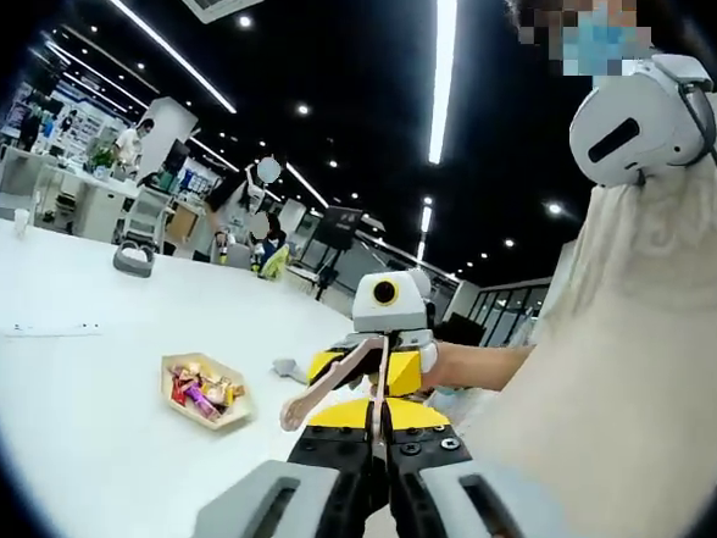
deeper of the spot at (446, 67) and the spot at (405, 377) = spot at (446, 67)
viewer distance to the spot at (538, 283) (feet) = 14
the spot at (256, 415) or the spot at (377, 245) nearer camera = spot at (256, 415)
